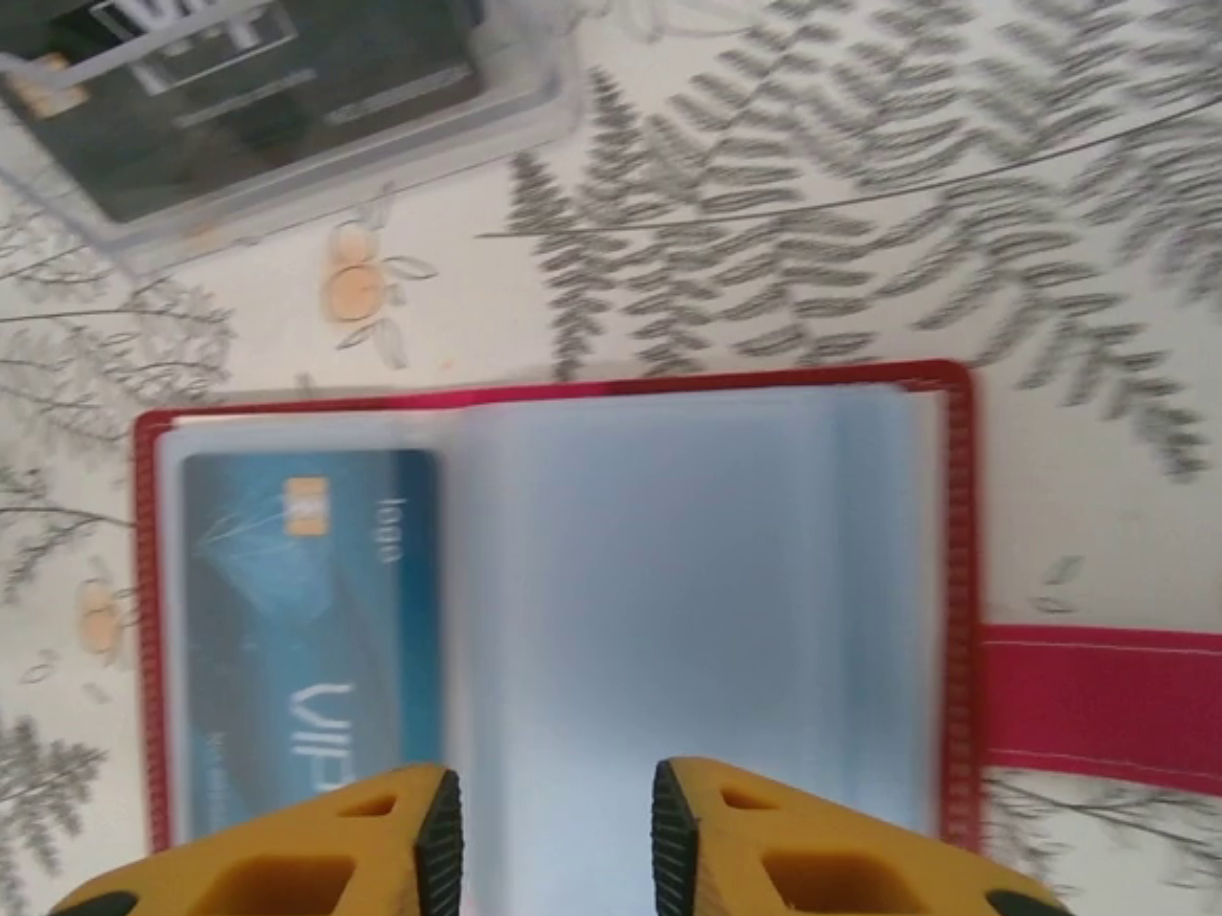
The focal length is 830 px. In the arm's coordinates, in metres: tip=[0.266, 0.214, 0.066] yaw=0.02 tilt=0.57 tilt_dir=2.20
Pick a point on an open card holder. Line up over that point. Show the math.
Open card holder: at (719, 629)
Where the gripper would land: (653, 708)
Gap right in the picture ≈ 0.011 m
Gap up in the picture ≈ 0.014 m
Picture right, in the arm's axes = (cos(yaw), sin(yaw)) = (cos(0.02), sin(0.02)) = (1.000, 0.020)
Picture up, in the arm's axes = (-sin(yaw), cos(yaw)) = (-0.020, 1.000)
Move = gap right × picture right + gap up × picture up = 0.011 × (1.000, 0.020) + 0.014 × (-0.020, 1.000) = (0.011, 0.014) m
Target = tip + move = (0.266, 0.214) + (0.011, 0.014) = (0.277, 0.228) m
Length of the move = √(0.011² + 0.014²) = 0.018 m
Lined up already (within 0.02 m)? 0.018 < 0.02, so yes
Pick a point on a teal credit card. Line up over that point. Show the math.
Teal credit card: at (311, 629)
Where the gripper would land: (653, 708)
Gap right in the picture ≈ -0.066 m
Gap up in the picture ≈ 0.010 m
Picture right, in the arm's axes = (cos(yaw), sin(yaw)) = (cos(0.02), sin(0.02)) = (1.000, 0.020)
Picture up, in the arm's axes = (-sin(yaw), cos(yaw)) = (-0.020, 1.000)
Move = gap right × picture right + gap up × picture up = -0.066 × (1.000, 0.020) + 0.010 × (-0.020, 1.000) = (-0.066, 0.009) m
Target = tip + move = (0.266, 0.214) + (-0.066, 0.009) = (0.200, 0.223) m
Length of the move = √((-0.066)² + 0.009²) = 0.067 m
Lined up already (within 0.02 m)? 0.067 ≥ 0.02, so no
